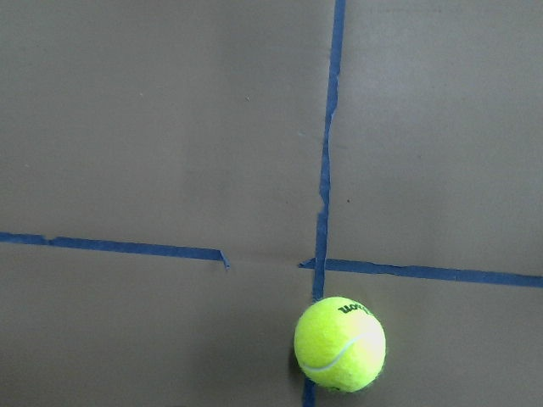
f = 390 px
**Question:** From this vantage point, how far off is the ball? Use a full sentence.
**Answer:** Along the camera's viewing axis, the ball is 27.3 centimetres out.

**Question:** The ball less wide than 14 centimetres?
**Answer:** yes

